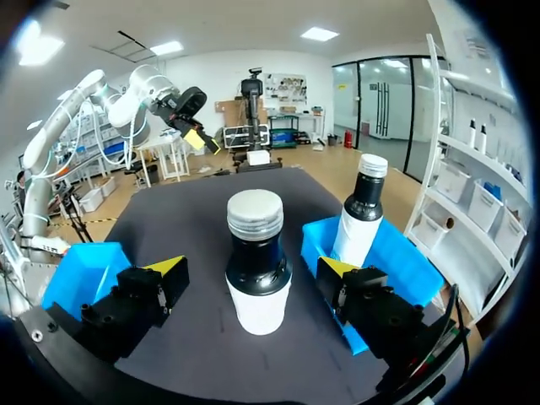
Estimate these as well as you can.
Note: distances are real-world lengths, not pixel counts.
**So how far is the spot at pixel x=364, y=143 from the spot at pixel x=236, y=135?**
9.5 feet

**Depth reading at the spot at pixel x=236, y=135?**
11.1 feet

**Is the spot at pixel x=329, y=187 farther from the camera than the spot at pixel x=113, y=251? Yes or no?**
yes

